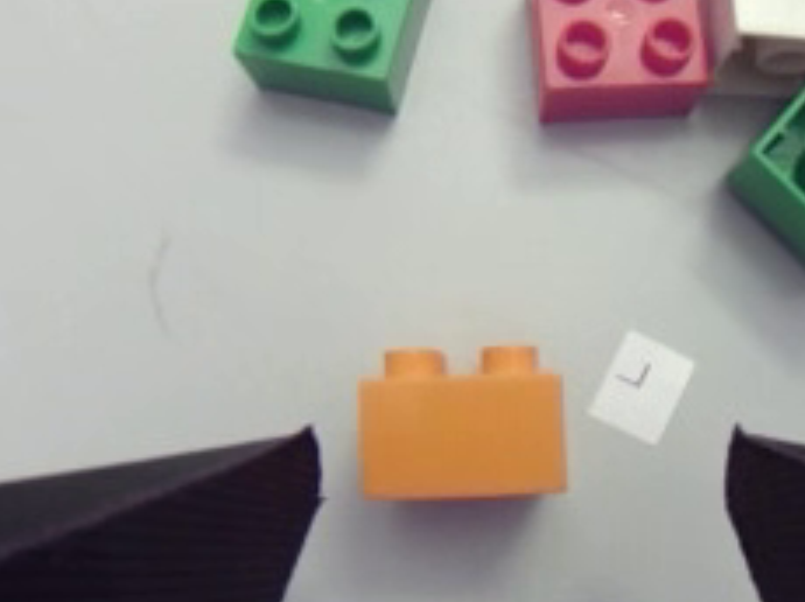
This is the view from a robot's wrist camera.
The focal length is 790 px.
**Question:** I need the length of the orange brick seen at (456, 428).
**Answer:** 1.2 inches

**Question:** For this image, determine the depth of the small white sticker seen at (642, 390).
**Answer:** 6.0 inches

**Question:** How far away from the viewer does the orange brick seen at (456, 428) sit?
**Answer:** 4.6 inches

